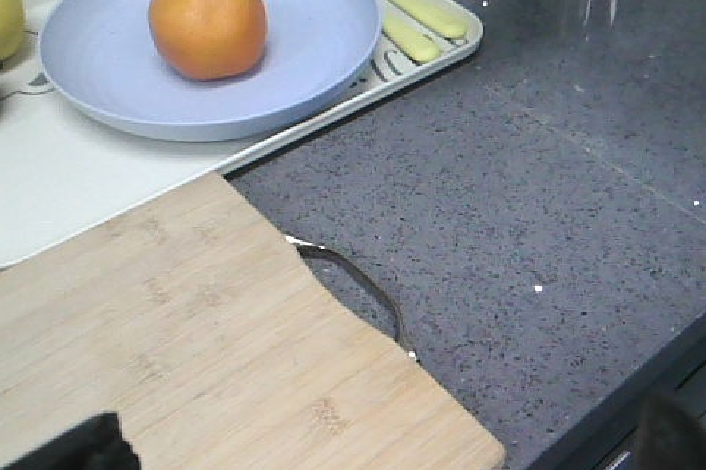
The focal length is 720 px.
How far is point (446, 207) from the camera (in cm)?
41.7
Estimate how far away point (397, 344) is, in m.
0.338
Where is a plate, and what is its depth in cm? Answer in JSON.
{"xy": [100, 56], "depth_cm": 51.4}
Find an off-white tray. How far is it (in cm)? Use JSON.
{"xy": [38, 173], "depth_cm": 43.5}
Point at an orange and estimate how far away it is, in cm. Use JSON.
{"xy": [210, 37], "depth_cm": 44.5}
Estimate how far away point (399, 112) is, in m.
0.474
